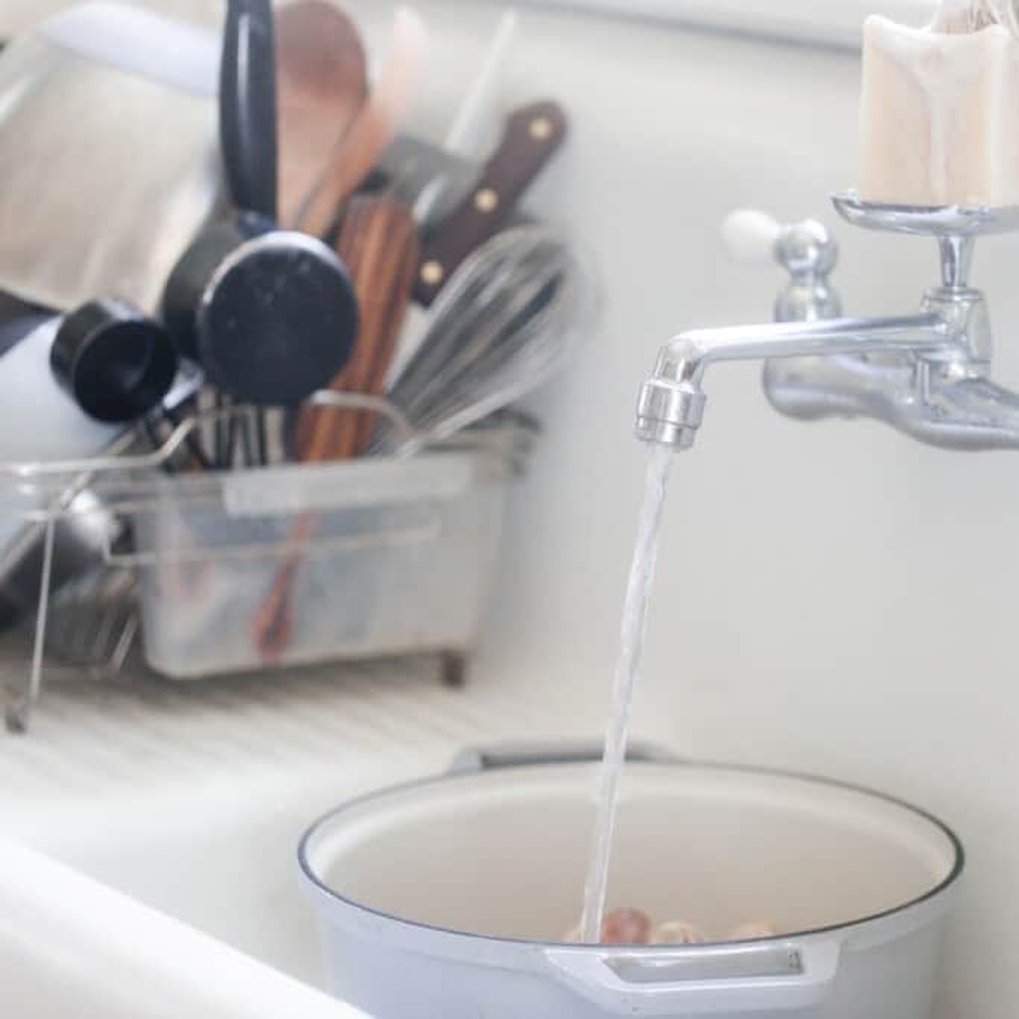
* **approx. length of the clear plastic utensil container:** 0.2 m
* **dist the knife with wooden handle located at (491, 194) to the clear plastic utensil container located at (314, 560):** 0.2 m
